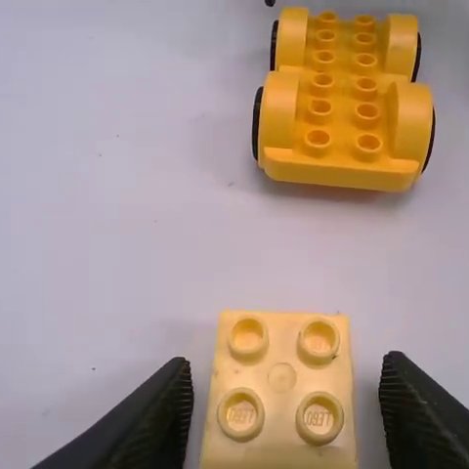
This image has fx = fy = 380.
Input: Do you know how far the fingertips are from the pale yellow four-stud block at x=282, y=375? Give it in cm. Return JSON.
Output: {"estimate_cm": 1.3}
